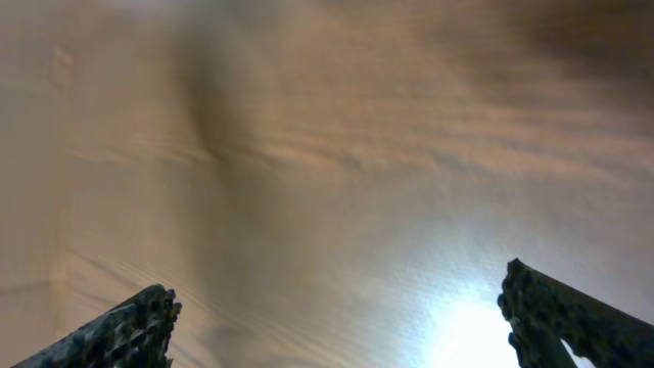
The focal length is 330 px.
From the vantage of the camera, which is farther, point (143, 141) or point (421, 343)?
point (143, 141)

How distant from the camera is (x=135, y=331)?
0.265ft

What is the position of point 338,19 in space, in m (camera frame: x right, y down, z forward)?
(0.013, -0.143, 0.290)

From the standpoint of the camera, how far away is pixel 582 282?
19.2 centimetres

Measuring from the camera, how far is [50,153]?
66.5 centimetres

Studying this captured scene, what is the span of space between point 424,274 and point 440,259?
0.058 ft

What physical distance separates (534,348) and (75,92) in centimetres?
80.5

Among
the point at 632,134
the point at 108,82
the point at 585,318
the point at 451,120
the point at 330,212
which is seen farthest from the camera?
the point at 108,82

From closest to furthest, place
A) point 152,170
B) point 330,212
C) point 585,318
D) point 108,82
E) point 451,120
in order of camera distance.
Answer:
point 585,318 → point 451,120 → point 330,212 → point 152,170 → point 108,82

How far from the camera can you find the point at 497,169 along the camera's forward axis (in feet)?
0.716

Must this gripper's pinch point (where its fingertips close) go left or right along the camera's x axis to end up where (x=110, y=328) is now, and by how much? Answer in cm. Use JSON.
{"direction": "left", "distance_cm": 4.7}

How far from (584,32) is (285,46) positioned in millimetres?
237

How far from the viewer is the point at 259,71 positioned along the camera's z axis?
0.347 meters

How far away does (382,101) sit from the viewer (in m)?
0.266

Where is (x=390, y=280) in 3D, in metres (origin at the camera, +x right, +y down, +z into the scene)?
(0.053, 0.078, 0.263)

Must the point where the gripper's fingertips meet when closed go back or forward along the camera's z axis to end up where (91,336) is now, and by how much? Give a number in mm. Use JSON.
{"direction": "back", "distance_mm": 26}

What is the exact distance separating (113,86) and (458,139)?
1.824ft

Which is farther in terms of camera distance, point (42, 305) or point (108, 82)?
point (42, 305)

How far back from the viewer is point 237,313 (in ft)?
1.217

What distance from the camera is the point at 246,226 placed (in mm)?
360

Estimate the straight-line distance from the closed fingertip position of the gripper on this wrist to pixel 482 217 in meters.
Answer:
0.168

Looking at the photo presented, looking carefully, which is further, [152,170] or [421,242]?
[152,170]

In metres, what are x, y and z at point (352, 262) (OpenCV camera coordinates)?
(0.024, 0.068, 0.284)

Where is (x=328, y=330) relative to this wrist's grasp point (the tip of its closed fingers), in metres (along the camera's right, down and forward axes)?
(0.004, 0.099, 0.204)

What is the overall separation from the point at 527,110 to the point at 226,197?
0.992 feet

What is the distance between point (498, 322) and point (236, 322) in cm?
27.1

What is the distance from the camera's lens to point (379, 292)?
0.268 meters
